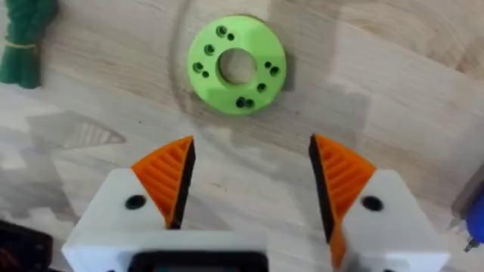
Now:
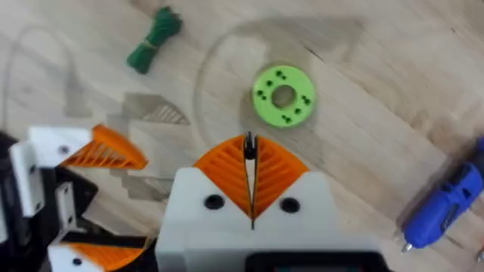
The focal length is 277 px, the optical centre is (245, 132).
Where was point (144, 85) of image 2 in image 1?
[47, 102]
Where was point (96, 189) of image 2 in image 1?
[49, 238]
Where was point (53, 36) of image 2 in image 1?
out of view
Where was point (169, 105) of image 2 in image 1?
[88, 122]
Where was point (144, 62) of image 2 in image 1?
[28, 71]
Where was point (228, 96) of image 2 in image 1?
[161, 91]
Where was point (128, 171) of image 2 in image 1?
[77, 212]
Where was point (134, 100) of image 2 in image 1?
[43, 125]
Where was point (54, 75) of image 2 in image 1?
out of view
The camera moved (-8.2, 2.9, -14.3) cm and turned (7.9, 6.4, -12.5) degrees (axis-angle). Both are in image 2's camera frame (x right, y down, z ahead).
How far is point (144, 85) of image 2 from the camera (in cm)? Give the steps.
Same point in image 1: (47, 102)
Lens distortion: small
With the camera's turn undone = (47, 102) rotated by (-7.9, -6.4, 12.5) degrees = (8, 90)
Disparity in x = 8 - 144 = -136 px
Pixels from centre = 8 - 245 = -237 px
Depth = (focal length · move right - pixels from centre · move ahead) / disparity = (277 · (-8.2) - (-237) · (-14.3)) / (-136) = (-2271.4 - 3389.1) / (-136) = -5660.5 / (-136) = 41.6 cm
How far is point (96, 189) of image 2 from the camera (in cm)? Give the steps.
Same point in image 1: (49, 238)
Lens distortion: small
With the camera's turn undone = (49, 238) rotated by (-7.9, -6.4, 12.5) degrees = (-42, 240)
Disparity in x = -42 - 96 = -138 px
Pixels from centre = -42 - 245 = -287 px
Depth = (focal length · move right - pixels from centre · move ahead) / disparity = (277 · (-8.2) - (-287) · (-14.3)) / (-138) = (-2271.4 - 4104.1) / (-138) = -6375.5 / (-138) = 46.2 cm
